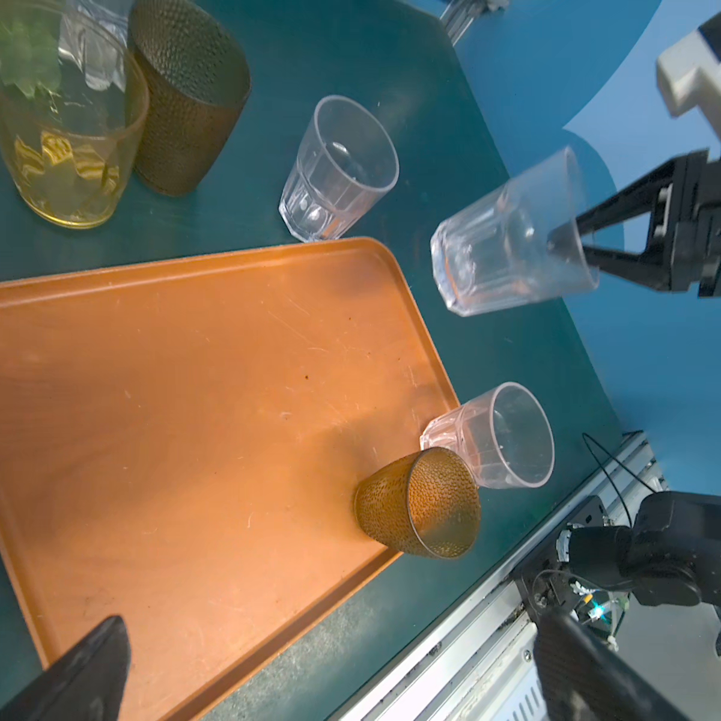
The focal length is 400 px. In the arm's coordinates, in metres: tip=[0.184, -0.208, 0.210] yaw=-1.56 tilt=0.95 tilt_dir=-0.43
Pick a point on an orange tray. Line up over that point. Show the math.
Orange tray: at (178, 404)
Spot straight below the gripper: (166, 588)
Error right in the picture ≈ -0.008 m (measured in the arm's xy plane; from this camera angle, the point appears right of the landing spot)
Error up in the picture ≈ 0.111 m
Picture right, in the arm's axes = (cos(yaw), sin(yaw)) = (cos(-1.56), sin(-1.56)) = (0.011, -1.000)
Picture up, in the arm's axes = (-sin(yaw), cos(yaw)) = (1.000, 0.011)
Move = error right · picture right + error up · picture up = -0.008 · (0.011, -1.000) + 0.111 · (1.000, 0.011) = (0.111, 0.009) m
New position = tip + move = (0.184, -0.208) + (0.111, 0.009) = (0.295, -0.199) m
Length of the move = √(0.111² + 0.009²) = 0.111 m
Lined up to begin with (within 0.02 m)? 0.111 ≥ 0.02, so no
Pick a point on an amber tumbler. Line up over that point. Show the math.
Amber tumbler: at (418, 501)
Spot straight below the gripper: (166, 588)
Error right in the picture ≈ 0.147 m
Error up in the picture ≈ 0.049 m
Picture right, in the arm's axes = (cos(yaw), sin(yaw)) = (cos(-1.56), sin(-1.56)) = (0.011, -1.000)
Picture up, in the arm's axes = (-sin(yaw), cos(yaw)) = (1.000, 0.011)
Move = error right · picture right + error up · picture up = 0.147 · (0.011, -1.000) + 0.049 · (1.000, 0.011) = (0.051, -0.146) m
New position = tip + move = (0.184, -0.208) + (0.051, -0.146) = (0.235, -0.354) m
Length of the move = √(0.051² + (-0.146)²) = 0.155 m
Lined up to begin with (within 0.02 m)? 0.155 ≥ 0.02, so no
